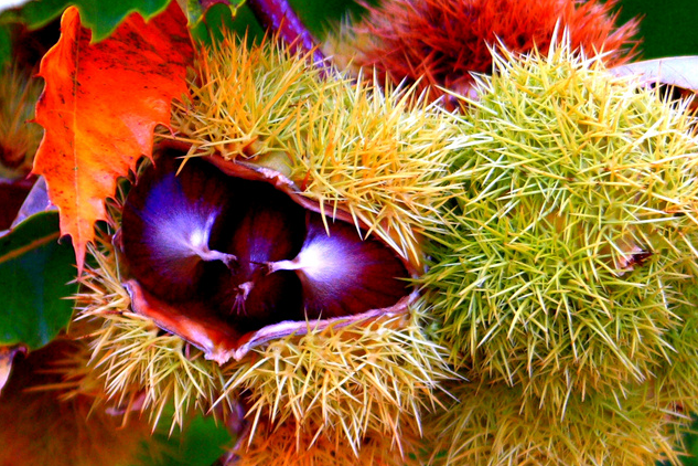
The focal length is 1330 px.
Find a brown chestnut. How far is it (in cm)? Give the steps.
Position in the image: (345, 272)
Edges: (274, 261), (408, 287)
Apparent size = √((408 − 274)² + (287 − 261)²) = 136 px
Real size ≈ 2.4 cm
Distance from the camera = focal length × real size ÷ apparent size = 1330 × 2.4 ÷ 136 = 23.5 cm
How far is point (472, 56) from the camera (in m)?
0.269
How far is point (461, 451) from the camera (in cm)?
24.6
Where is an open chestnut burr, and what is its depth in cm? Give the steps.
Position in the image: (244, 257)
Edges: (122, 229), (408, 293)
Apparent size = √((408 − 122)² + (293 − 229)²) = 293 px
Real size ≈ 5.1 cm
Distance from the camera = focal length × real size ÷ apparent size = 1330 × 5.1 ÷ 293 = 23.2 cm
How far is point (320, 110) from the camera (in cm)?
23.4
